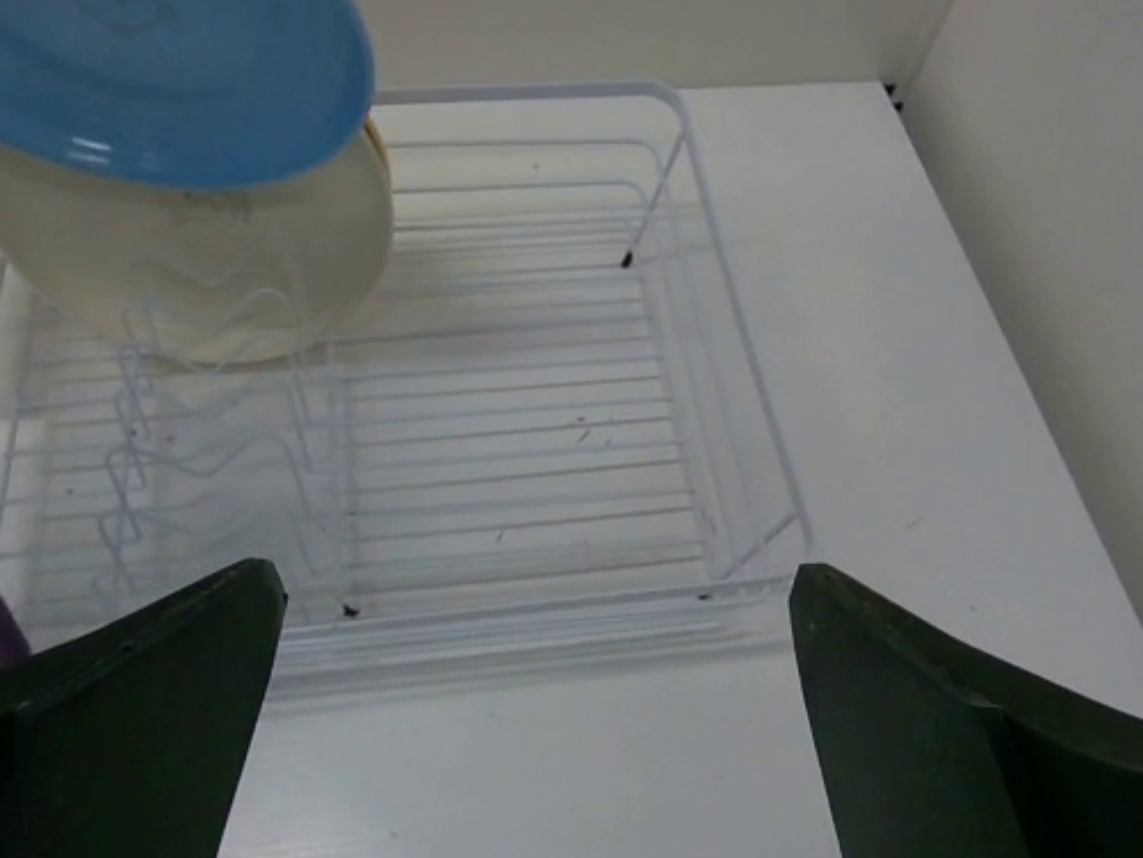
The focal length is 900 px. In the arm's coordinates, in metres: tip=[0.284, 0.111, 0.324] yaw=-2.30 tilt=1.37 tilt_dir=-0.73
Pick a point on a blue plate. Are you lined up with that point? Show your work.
Blue plate: at (144, 53)
Where the gripper would land if lowered vertically: (531, 827)
Error right in the picture ~ -0.168 m
Error up in the picture ~ 0.271 m
Picture right, in the arm's axes = (cos(yaw), sin(yaw)) = (cos(-2.30), sin(-2.30)) = (-0.666, -0.746)
Picture up, in the arm's axes = (-sin(yaw), cos(yaw)) = (0.746, -0.666)
Move = error right * picture right + error up * picture up = -0.168 * (-0.666, -0.746) + 0.271 * (0.746, -0.666) = (0.314, -0.055) m
New position = tip + move = (0.284, 0.111) + (0.314, -0.055) = (0.598, 0.056) m
Distance to move = sqrt(0.314**2 + (-0.055)**2) = 0.319 m
Lined up (within 0.02 m)? 0.319 >= 0.02, so no
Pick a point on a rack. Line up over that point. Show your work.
Rack: at (530, 452)
Where the gripper would land if lowered vertically: (531, 827)
Error right in the picture ~ -0.006 m
Error up in the picture ~ 0.204 m
Picture right, in the arm's axes = (cos(yaw), sin(yaw)) = (cos(-2.30), sin(-2.30)) = (-0.666, -0.746)
Picture up, in the arm's axes = (-sin(yaw), cos(yaw)) = (0.746, -0.666)
Move = error right * picture right + error up * picture up = -0.006 * (-0.666, -0.746) + 0.204 * (0.746, -0.666) = (0.156, -0.131) m
New position = tip + move = (0.284, 0.111) + (0.156, -0.131) = (0.440, -0.020) m
Distance to move = sqrt(0.156**2 + (-0.131)**2) = 0.204 m
Lined up already (within 0.02 m)? 0.204 >= 0.02, so no
